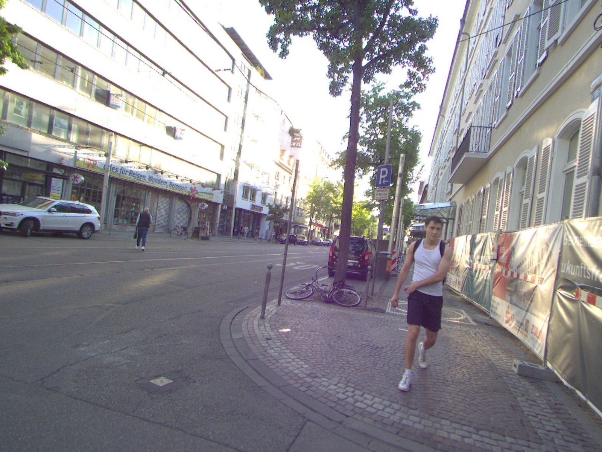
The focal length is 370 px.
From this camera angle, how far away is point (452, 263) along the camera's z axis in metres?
4.07

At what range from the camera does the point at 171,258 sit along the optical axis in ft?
46.5

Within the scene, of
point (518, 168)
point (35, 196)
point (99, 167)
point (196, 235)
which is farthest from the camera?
point (196, 235)

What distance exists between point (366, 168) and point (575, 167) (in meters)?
19.8

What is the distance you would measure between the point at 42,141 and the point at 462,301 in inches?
908

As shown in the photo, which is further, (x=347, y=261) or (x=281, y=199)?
(x=281, y=199)

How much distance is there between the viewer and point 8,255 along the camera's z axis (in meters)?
10.1

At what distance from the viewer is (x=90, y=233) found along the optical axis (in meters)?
19.1

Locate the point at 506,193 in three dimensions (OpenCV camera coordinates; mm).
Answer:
(5609, -849, 9994)

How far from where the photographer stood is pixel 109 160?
2256 centimetres

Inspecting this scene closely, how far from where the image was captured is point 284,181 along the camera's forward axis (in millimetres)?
62044

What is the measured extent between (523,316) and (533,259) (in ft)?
2.97

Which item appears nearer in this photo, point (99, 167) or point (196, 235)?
point (99, 167)

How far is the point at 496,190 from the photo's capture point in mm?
12081

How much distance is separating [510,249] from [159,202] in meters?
30.5

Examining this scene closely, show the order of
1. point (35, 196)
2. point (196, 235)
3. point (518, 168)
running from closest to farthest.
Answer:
point (518, 168), point (35, 196), point (196, 235)

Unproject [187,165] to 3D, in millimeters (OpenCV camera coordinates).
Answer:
(-10608, -5422, 35353)

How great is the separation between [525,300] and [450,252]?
2844 mm

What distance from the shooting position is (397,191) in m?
17.9

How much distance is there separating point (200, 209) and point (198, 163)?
706cm

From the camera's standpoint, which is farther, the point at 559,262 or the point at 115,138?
the point at 115,138

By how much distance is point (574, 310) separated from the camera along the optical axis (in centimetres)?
407

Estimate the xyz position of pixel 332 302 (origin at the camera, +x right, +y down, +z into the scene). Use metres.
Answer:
(0.74, 1.75, 8.77)
